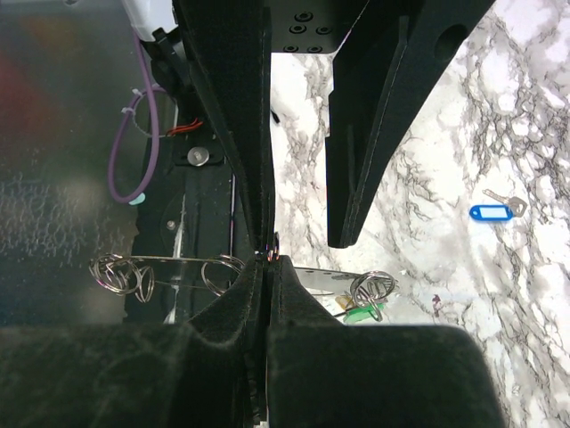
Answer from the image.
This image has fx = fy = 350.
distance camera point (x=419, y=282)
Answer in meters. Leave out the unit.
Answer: 0.404
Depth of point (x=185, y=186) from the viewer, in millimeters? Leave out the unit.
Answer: 466
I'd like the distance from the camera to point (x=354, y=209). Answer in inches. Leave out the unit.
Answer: 4.9
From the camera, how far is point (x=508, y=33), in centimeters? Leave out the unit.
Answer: 52.9
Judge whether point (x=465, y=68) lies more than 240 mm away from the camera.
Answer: yes
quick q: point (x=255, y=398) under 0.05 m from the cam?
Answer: no
